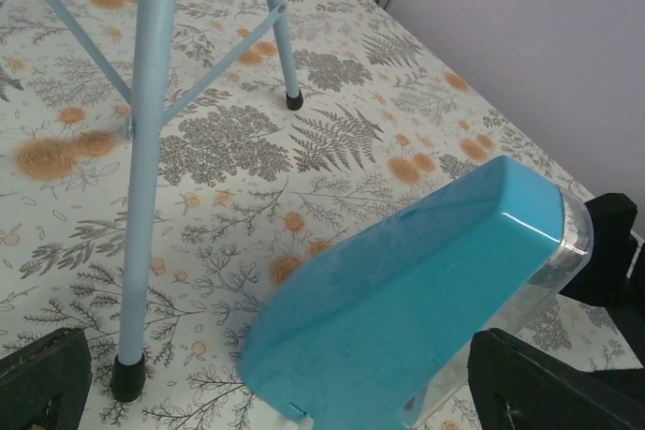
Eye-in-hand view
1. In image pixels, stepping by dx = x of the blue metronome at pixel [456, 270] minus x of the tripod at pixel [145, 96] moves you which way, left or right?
right
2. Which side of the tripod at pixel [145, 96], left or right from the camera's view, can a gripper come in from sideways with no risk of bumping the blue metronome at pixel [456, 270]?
left
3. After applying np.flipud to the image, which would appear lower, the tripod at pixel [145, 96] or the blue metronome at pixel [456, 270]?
the tripod
